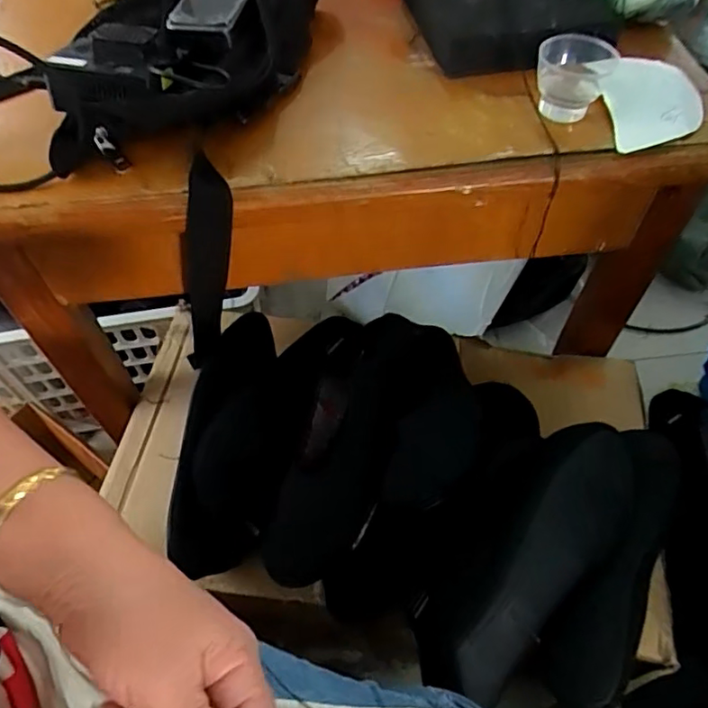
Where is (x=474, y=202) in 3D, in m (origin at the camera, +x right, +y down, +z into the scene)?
(0.089, -0.113, 0.432)

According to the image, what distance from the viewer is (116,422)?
65.7 centimetres

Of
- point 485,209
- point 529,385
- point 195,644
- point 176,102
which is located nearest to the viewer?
point 195,644

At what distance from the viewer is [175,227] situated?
0.413 meters

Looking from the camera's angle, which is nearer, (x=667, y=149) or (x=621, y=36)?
(x=667, y=149)

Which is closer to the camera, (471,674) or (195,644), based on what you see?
(195,644)

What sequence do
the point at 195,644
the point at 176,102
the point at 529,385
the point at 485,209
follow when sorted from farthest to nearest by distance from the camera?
1. the point at 529,385
2. the point at 485,209
3. the point at 176,102
4. the point at 195,644

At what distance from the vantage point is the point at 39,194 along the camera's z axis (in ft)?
1.309

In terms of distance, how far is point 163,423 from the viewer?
24.71 inches

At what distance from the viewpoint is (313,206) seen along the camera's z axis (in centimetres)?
41.5

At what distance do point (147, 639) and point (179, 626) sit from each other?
13 millimetres

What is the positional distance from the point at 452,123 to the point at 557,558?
1.158 ft

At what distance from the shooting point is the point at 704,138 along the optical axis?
0.442 m

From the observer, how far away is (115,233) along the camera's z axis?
413mm

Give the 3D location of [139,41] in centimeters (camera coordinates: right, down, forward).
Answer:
(-15.0, -21.8, 40.6)

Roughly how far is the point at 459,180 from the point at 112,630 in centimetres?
35.0

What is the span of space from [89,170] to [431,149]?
9.65 inches

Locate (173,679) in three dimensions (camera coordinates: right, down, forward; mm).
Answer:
(-75, 134, 240)

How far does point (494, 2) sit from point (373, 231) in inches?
9.00

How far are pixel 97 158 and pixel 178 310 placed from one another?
31.6cm

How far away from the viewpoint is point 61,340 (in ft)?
1.747

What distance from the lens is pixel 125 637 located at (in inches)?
9.55
